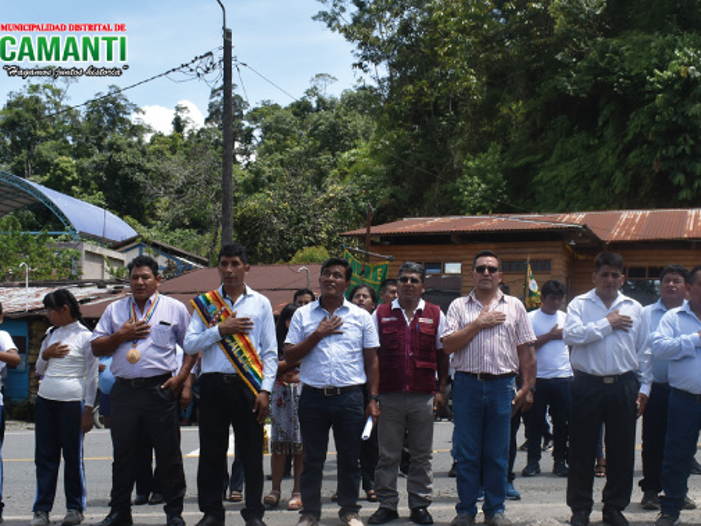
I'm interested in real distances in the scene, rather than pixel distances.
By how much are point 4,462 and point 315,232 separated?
21913 mm

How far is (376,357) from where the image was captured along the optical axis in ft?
19.7

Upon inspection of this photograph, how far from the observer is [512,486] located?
23.7 feet

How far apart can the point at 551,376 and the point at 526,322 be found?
2293 mm

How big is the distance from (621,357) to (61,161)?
4361cm

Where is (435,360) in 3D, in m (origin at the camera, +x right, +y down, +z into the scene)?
(0.68, 0.78, 6.24)

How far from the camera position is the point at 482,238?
69.3 ft

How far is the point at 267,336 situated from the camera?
19.5 ft

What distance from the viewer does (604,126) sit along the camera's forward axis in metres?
29.0

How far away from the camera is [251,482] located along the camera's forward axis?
19.1ft

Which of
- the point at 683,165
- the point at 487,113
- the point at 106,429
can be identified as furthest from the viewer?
the point at 487,113

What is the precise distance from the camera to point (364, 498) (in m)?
7.23

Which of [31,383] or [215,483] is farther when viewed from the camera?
[31,383]

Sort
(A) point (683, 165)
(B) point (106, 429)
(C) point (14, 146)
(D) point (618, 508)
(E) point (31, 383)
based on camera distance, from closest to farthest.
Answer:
(D) point (618, 508), (B) point (106, 429), (E) point (31, 383), (A) point (683, 165), (C) point (14, 146)

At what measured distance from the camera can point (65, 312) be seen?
20.8 feet

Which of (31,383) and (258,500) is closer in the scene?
(258,500)

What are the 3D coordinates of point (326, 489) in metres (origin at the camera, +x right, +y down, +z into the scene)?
(-0.23, 2.23, 7.67)

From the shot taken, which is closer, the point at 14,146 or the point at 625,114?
the point at 625,114

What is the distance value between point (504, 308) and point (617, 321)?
0.84 m

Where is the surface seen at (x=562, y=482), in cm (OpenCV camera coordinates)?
(214, 221, 777)

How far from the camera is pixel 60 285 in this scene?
80.8ft

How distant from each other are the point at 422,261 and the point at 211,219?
19103mm

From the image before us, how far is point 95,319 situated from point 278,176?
17.7 m
